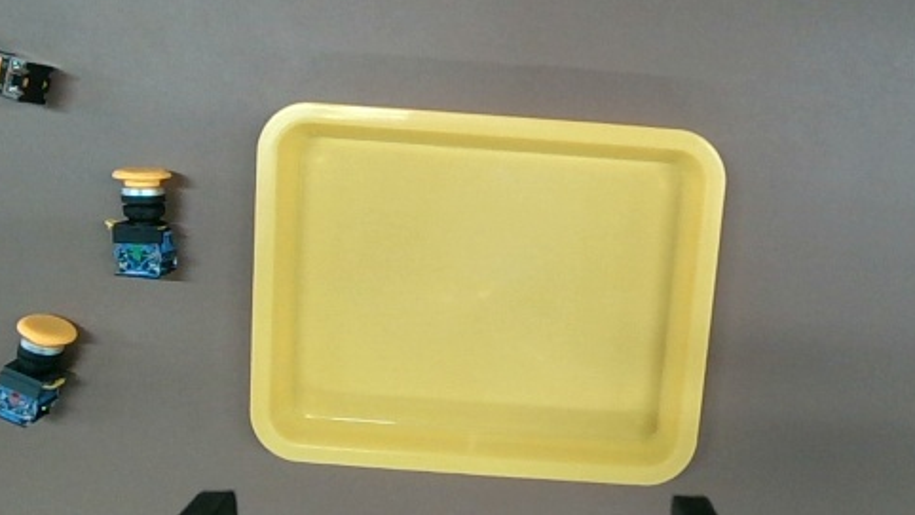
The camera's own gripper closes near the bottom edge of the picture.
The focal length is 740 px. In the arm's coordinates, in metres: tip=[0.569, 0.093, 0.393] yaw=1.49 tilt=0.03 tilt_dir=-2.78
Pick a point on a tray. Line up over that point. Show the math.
Tray: at (486, 291)
Going straight down, the gripper lands at: (498, 277)
Offset right in the picture ≈ -0.009 m
Offset up in the picture ≈ -0.011 m
Picture right, in the arm's axes = (cos(yaw), sin(yaw)) = (cos(1.49), sin(1.49)) = (0.081, 0.997)
Picture up, in the arm's axes = (-sin(yaw), cos(yaw)) = (-0.997, 0.081)
Move = offset right × picture right + offset up × picture up = -0.009 × (0.081, 0.997) + (-0.011) × (-0.997, 0.081) = (0.010, -0.010) m
Target = tip + move = (0.569, 0.093) + (0.010, -0.010) = (0.579, 0.083) m
Length of the move = √(0.010² + (-0.010)²) = 0.014 m
Lined up before moving (within 0.02 m)? 0.014 < 0.02, so yes
